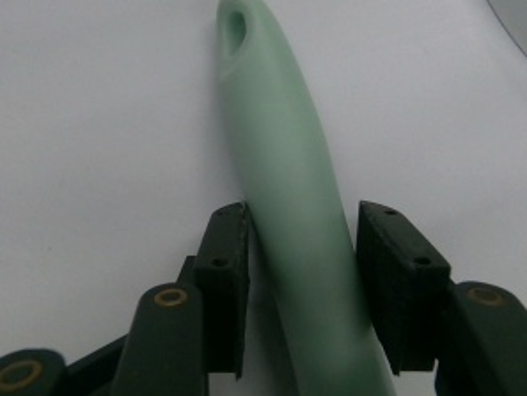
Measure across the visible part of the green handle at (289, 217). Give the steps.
True span ≈ 2.0 cm
Edge pixels: (256, 227), (340, 204)
Apparent span = √((340 - 256)² + (227 - 204)²) = 87 px
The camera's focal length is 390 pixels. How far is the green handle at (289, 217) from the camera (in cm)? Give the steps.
Distance = focal length · true span / apparent span = 390 · 2.0 / 87 = 9.0 cm
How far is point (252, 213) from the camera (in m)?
0.09
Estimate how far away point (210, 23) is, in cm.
11.9
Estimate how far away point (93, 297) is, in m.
0.10
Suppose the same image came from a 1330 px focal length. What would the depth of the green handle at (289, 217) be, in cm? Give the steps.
Distance = focal length · true span / apparent span = 1330 · 2.0 / 87 = 30.6 cm
